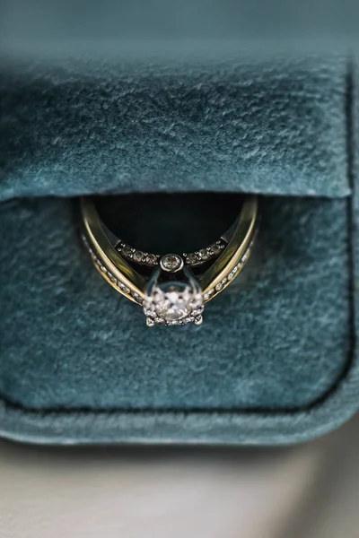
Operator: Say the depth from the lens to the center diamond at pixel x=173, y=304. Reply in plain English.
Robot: Roughly 133 mm from the viewpoint.
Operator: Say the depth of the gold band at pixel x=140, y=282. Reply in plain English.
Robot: Roughly 137 mm from the viewpoint.
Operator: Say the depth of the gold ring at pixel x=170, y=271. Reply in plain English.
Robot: Roughly 137 mm from the viewpoint.
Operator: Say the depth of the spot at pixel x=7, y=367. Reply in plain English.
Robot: Roughly 145 mm from the viewpoint.
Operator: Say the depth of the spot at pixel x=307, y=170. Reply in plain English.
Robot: Roughly 135 mm from the viewpoint.
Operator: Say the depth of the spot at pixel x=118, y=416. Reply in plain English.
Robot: Roughly 144 mm from the viewpoint.
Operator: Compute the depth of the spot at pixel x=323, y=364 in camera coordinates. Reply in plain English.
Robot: Roughly 143 mm from the viewpoint.
